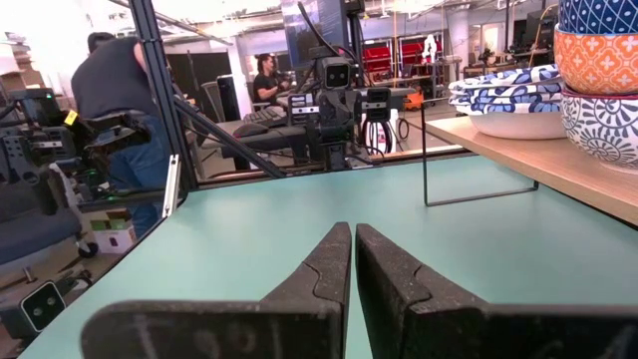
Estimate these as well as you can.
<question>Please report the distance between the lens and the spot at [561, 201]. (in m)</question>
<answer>~0.554 metres</answer>
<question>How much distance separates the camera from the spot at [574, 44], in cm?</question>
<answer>~22.3 centimetres</answer>
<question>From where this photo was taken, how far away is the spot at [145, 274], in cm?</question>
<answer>~48.6 centimetres</answer>
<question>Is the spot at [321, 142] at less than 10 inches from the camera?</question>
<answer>Nope</answer>
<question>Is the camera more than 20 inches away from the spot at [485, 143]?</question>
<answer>Nope</answer>
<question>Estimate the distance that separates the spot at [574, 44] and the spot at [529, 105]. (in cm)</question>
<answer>~9.9 centimetres</answer>
